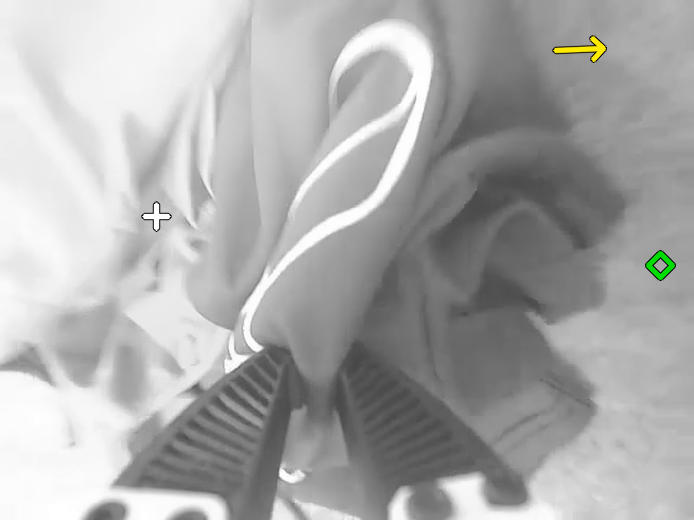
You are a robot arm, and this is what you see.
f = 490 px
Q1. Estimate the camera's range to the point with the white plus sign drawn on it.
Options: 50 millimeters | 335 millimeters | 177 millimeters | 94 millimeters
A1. 177 millimeters

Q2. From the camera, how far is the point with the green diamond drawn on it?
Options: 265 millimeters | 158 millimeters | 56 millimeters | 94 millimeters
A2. 158 millimeters

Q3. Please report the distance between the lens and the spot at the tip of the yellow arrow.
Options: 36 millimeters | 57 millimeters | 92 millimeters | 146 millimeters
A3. 146 millimeters

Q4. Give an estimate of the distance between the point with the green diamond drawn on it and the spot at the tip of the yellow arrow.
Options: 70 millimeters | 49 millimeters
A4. 70 millimeters

